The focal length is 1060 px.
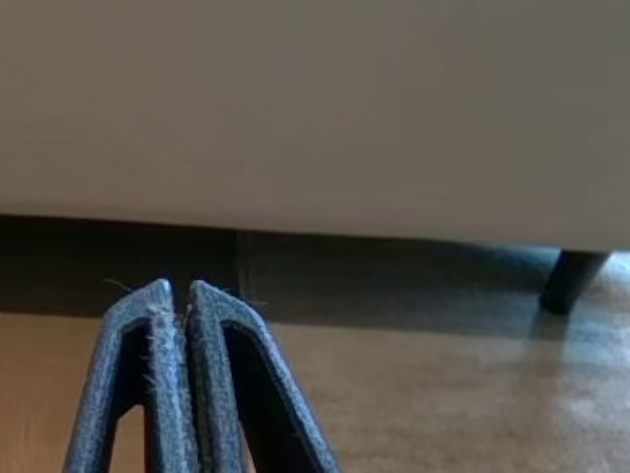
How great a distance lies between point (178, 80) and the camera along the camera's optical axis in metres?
0.882

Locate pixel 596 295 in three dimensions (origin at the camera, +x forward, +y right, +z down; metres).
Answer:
(1.237, 0.295, 0.069)

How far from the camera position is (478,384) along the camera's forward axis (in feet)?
3.599

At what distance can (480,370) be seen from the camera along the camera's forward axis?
1113mm

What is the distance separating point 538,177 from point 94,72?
1.308 feet

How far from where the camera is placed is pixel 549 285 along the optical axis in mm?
1203

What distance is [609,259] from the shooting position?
4.225ft

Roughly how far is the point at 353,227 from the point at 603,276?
380mm

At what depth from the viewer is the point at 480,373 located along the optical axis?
110.9 centimetres

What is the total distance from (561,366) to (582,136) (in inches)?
10.80

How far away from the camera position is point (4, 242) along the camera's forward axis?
1129mm

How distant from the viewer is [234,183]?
3.149ft

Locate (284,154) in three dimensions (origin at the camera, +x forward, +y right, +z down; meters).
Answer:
(0.945, -0.031, -0.069)

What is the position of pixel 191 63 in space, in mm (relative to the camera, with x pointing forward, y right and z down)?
(874, -103, -138)

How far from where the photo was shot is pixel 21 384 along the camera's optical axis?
987 millimetres
